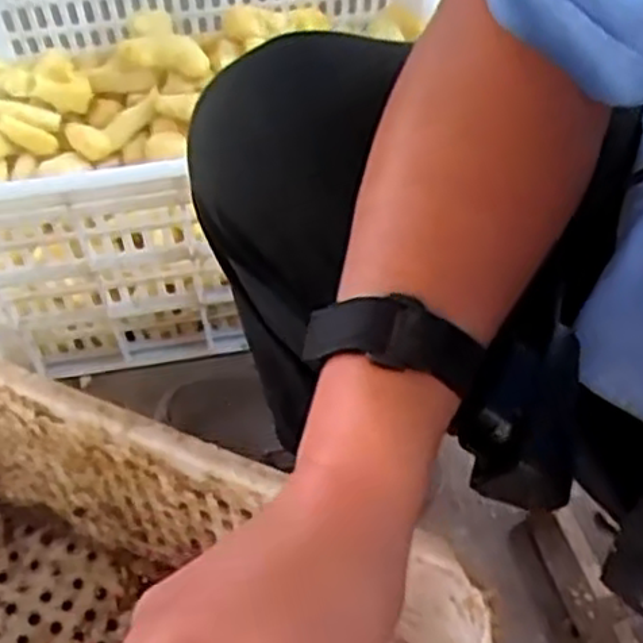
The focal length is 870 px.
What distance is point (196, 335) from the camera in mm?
843

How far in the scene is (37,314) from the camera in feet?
2.457

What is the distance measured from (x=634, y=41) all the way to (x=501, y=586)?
21.44 inches

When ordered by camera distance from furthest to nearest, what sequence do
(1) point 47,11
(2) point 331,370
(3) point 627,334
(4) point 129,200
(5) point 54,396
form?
(1) point 47,11
(4) point 129,200
(5) point 54,396
(3) point 627,334
(2) point 331,370

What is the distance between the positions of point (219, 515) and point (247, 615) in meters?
0.301

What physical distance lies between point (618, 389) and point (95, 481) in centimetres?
38.5

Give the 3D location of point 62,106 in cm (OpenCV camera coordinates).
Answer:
(-25.7, -21.4, 85.5)

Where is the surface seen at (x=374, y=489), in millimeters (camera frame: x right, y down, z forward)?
(18, 57, 295)

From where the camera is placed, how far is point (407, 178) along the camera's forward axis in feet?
1.100

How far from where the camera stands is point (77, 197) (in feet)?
2.025

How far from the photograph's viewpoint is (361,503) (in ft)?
0.959

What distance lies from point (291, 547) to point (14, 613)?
53.6cm

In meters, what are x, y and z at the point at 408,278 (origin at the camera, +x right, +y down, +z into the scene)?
(0.032, -0.016, 0.321)

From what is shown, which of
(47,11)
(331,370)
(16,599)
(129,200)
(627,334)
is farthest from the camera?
(47,11)

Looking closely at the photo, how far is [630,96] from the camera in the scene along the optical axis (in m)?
0.339

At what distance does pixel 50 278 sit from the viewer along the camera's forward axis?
2.334ft

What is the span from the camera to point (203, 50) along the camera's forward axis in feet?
2.855

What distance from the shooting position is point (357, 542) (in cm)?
28.7

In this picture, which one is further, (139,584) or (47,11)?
(47,11)

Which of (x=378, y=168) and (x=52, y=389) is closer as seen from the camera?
(x=378, y=168)

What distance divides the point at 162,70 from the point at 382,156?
0.565 meters

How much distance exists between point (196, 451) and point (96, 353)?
1.194 ft

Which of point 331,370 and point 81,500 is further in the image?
point 81,500
